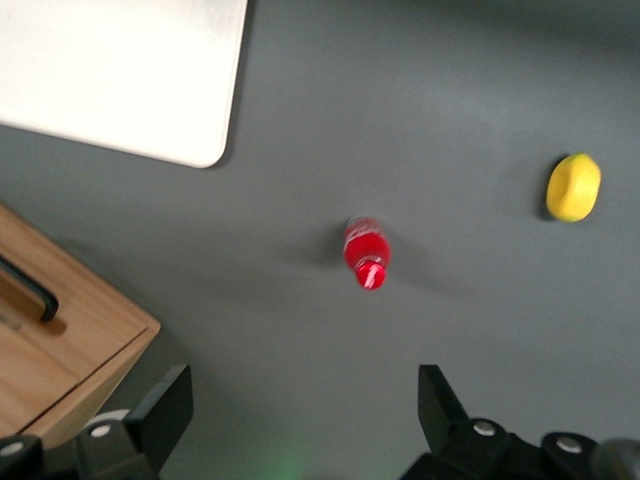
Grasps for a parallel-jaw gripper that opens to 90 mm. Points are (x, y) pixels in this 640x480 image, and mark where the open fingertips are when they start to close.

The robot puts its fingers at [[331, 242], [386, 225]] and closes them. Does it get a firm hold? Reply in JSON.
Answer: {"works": false, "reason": "misses"}

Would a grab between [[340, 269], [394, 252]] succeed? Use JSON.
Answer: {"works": true}

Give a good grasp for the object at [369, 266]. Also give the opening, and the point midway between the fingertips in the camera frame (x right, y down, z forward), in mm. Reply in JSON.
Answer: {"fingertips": [[341, 265], [395, 255]], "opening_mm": 55, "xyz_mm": [44, 20, 388]}

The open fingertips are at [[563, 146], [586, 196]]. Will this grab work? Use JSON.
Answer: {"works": false, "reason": "finger_hits_object"}

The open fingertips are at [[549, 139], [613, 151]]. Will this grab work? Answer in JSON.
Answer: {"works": false, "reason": "misses"}

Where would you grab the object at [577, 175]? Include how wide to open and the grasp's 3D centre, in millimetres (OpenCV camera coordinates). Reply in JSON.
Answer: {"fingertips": [[552, 219], [592, 155]], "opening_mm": 90, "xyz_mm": [318, -67, 491]}

